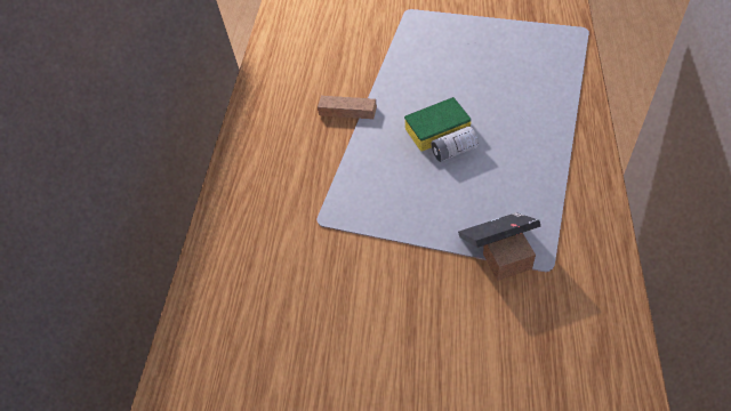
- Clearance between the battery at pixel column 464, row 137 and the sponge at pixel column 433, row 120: 0.5 centimetres
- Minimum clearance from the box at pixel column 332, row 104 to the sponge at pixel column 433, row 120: 5.5 centimetres
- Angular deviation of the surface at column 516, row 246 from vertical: 90 degrees
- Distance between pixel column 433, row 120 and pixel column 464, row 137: 5.8 centimetres
